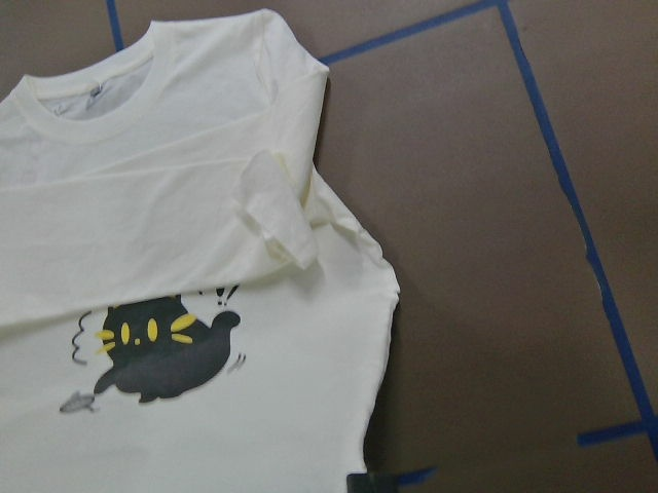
Which has more distance from the camera: the surface at 569,462 or the surface at 124,213?
A) the surface at 124,213
B) the surface at 569,462
A
Which has more distance from the camera: the surface at 414,85 or the surface at 625,449?
A) the surface at 625,449
B) the surface at 414,85
B
Estimate the camera's range to the surface at 460,309.
A) 42 cm
B) 203 cm
C) 448 cm
D) 93 cm
A
Tell me how far it is between the surface at 414,85 and the surface at 460,309.
A) 7 cm
B) 13 cm
C) 22 cm
D) 4 cm
C
the surface at 261,270 further than 90 cm from cam
A) No
B) Yes
A
I want to know how far the surface at 467,79 is from the camera.
A) 46 cm
B) 12 cm
C) 6 cm
D) 23 cm
A
